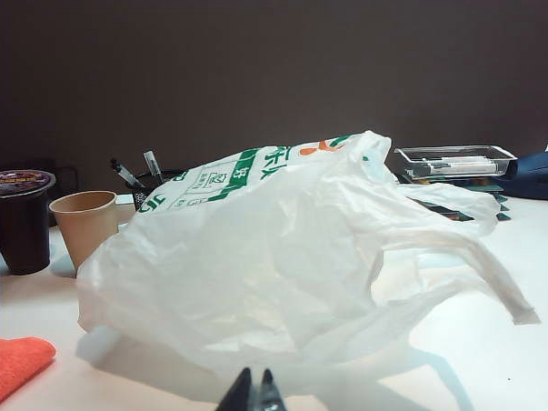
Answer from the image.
How far ahead of the fingertips, along the approach axis, is the bag at pixel x=288, y=264?
0.192 meters
Compared with the jaws, is the paper cup at pixel x=84, y=228 on the left or the right?
left
Does the TCP fall short of the orange cloth at pixel x=20, y=363 after 0.1 meters along its heading? (Y/N)
Y
